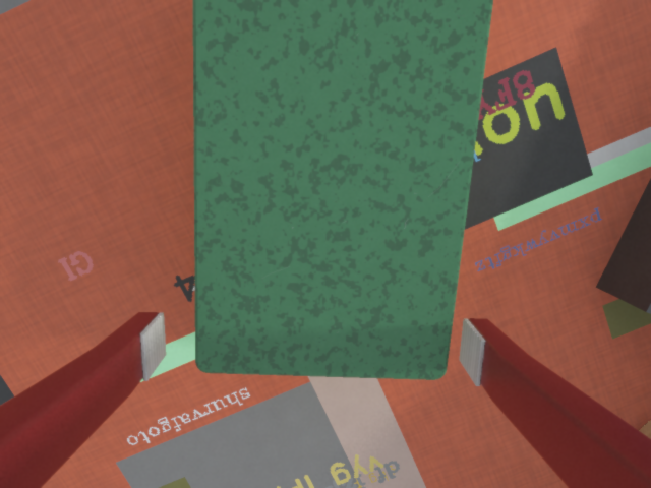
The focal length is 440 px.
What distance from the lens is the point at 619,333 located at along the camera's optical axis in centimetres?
16.6

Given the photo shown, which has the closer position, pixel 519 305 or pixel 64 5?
pixel 64 5

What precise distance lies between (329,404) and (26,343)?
0.361ft

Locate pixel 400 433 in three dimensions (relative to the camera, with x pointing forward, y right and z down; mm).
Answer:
(171, 29, 73)

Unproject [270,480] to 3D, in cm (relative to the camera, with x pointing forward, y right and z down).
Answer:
(17.3, -2.2, 9.2)

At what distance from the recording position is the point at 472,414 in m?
0.170

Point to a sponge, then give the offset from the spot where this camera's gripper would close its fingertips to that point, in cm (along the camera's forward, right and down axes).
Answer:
(333, 182), offset (-1.5, 0.5, -4.3)

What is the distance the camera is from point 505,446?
0.571 feet

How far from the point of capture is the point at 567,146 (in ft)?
0.491

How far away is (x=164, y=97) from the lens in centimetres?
14.1

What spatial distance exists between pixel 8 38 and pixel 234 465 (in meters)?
0.164

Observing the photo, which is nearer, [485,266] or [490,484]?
[485,266]

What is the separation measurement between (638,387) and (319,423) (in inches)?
4.84

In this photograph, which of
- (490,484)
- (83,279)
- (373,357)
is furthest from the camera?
(490,484)

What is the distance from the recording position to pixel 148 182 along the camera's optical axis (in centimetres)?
14.6

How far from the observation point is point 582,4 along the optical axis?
140mm

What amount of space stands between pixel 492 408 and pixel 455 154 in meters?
0.107

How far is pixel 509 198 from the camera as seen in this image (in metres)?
0.153
